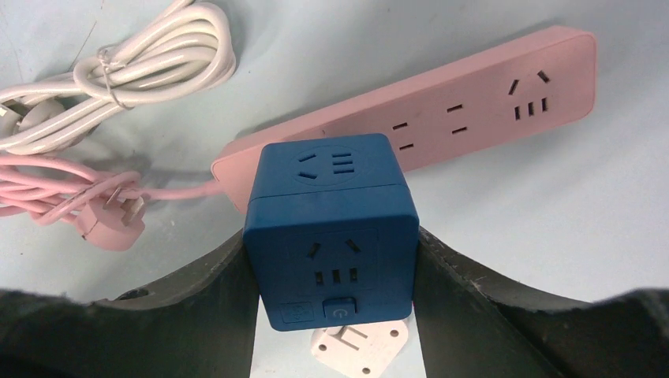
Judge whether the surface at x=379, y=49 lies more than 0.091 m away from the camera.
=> yep
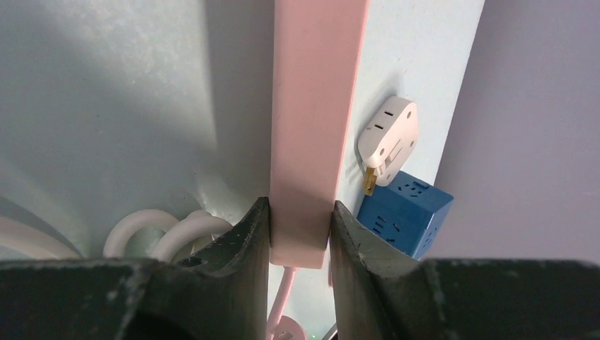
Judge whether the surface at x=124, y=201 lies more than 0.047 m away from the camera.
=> yep
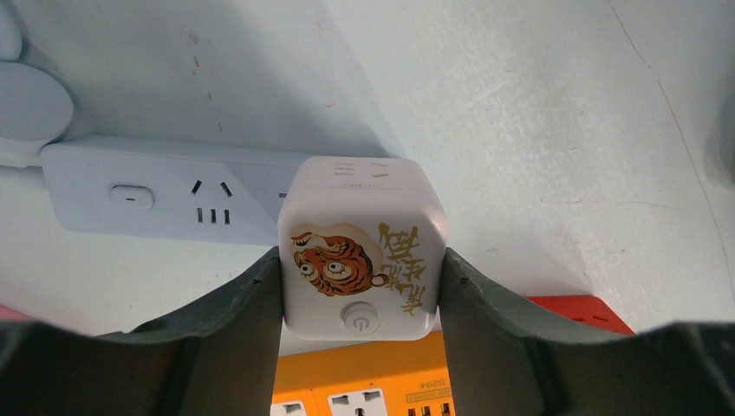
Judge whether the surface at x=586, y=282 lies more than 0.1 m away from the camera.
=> yep
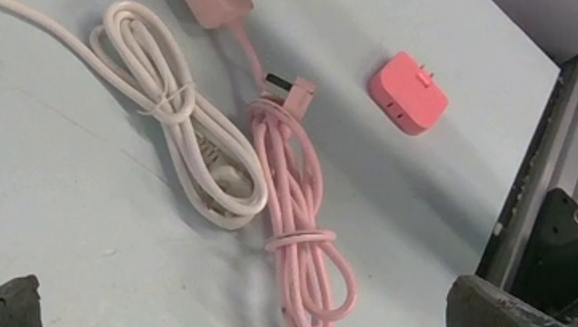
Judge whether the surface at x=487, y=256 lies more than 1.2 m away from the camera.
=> nope
